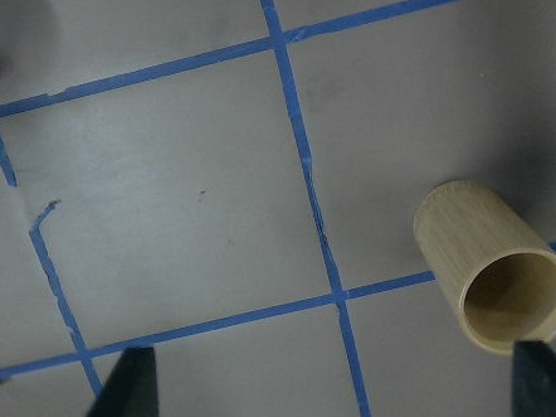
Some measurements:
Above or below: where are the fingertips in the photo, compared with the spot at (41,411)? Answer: The fingertips appear above the spot at (41,411) in the photo.
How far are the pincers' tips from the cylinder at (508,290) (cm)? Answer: The gap between the jaw tips and the cylinder at (508,290) is about 35.1 centimeters.
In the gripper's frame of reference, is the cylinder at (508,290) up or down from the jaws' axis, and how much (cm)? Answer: The gripper's vertical error to the cylinder at (508,290), expressed in its own frame, is 8.6 centimeters down.
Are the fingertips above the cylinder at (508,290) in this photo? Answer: No.
